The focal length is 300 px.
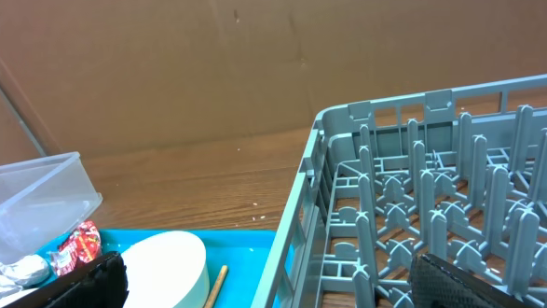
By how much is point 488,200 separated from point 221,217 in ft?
1.047

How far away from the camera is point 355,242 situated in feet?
1.079

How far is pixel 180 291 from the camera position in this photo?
26.5 cm

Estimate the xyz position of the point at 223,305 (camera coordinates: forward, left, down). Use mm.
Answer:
(296, 50, 150)

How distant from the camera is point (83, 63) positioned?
71.5 cm

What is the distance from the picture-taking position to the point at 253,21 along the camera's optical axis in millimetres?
564

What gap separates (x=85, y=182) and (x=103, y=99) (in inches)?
11.59

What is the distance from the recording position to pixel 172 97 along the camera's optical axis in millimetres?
694

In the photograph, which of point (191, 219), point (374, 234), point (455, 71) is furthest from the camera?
point (455, 71)

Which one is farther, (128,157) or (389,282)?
(128,157)

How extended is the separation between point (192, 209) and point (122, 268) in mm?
394

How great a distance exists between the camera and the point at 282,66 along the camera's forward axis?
59.3cm

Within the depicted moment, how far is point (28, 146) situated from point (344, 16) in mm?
1028

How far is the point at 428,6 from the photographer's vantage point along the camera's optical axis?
489 mm

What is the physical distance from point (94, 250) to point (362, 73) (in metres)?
0.521

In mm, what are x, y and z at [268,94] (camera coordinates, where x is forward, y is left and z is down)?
(629, 10, -123)

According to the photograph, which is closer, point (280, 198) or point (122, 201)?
point (280, 198)

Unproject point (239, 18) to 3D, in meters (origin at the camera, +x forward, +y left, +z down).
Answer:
(0.568, 0.063, -0.255)

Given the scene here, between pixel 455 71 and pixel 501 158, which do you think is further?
pixel 455 71

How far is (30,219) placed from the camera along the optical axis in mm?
445

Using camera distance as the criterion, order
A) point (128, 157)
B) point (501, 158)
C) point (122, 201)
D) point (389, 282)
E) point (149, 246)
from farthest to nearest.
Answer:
point (128, 157) > point (122, 201) > point (501, 158) > point (149, 246) > point (389, 282)

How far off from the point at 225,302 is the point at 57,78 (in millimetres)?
772

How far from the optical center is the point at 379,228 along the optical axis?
1.082 feet
